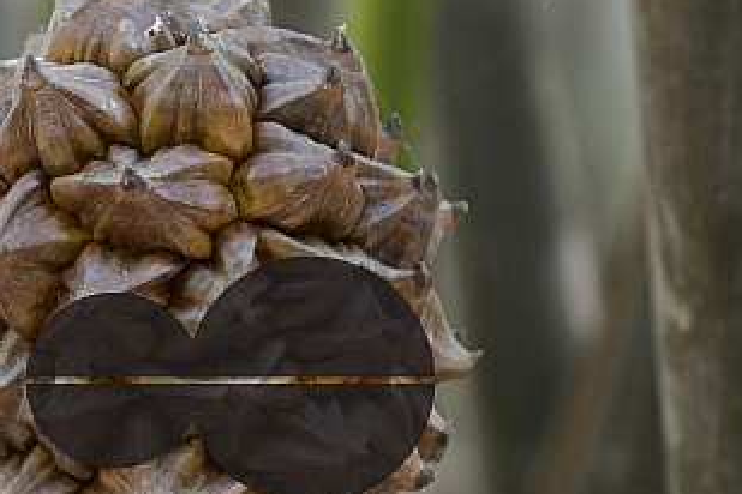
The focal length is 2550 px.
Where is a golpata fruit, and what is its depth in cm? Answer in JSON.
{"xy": [174, 231], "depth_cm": 98.6}
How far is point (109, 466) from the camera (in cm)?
98.9
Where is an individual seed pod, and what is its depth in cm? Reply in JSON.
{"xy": [152, 200], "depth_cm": 98.0}
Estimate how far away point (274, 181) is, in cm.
99.7
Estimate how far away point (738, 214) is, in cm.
124.8
